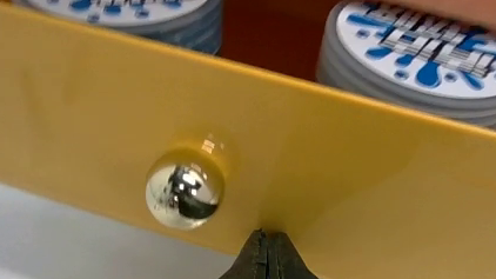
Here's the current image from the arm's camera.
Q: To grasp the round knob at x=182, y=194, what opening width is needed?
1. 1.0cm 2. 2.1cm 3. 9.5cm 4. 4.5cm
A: 2
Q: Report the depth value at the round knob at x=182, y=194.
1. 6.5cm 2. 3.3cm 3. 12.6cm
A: 3
